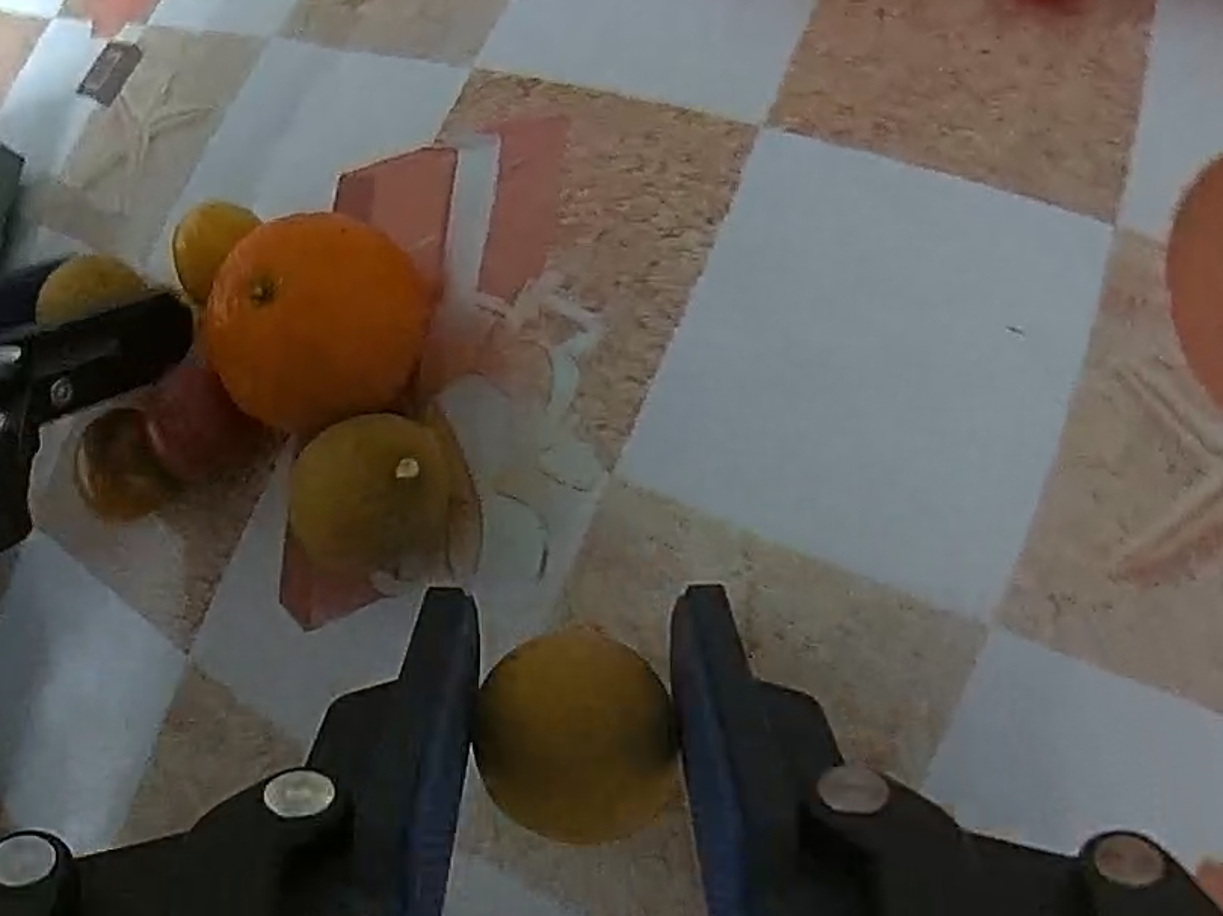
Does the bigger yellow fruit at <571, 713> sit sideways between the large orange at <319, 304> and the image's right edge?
yes
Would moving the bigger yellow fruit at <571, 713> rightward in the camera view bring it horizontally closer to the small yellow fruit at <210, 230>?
no
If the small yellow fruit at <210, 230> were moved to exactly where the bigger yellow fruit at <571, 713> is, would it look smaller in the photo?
no
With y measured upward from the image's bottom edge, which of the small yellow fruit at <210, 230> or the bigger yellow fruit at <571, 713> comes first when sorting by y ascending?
the bigger yellow fruit
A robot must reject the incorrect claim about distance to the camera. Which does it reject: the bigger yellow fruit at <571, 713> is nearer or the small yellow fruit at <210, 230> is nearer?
the small yellow fruit is nearer
